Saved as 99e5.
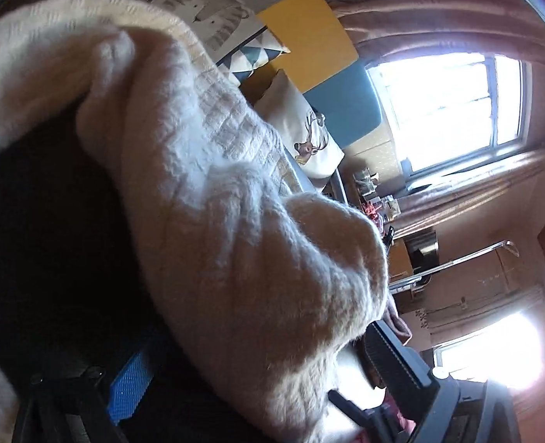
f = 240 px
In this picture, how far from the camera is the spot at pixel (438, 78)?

1.03 m

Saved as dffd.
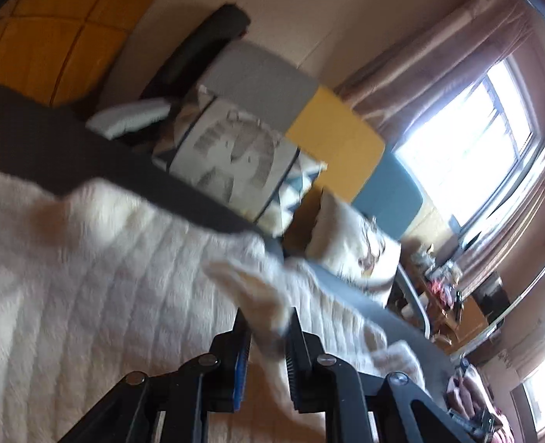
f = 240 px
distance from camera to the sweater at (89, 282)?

0.13 m

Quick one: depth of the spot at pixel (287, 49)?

0.87 m

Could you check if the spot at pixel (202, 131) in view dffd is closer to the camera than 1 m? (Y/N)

Y

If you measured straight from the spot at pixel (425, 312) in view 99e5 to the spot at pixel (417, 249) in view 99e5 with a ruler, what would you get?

0.96 m

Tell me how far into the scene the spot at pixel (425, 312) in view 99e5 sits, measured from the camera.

2.54 m

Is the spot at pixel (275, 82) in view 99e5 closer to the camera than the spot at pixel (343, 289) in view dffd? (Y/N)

N

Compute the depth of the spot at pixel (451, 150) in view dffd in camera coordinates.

1.19 m

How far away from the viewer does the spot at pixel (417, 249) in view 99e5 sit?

2.37 m

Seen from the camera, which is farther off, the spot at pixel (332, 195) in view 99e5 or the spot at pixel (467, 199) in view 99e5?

the spot at pixel (467, 199) in view 99e5

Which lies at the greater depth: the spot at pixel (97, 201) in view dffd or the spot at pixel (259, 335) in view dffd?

the spot at pixel (97, 201) in view dffd

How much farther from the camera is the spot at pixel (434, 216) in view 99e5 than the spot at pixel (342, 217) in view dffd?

0.77 m

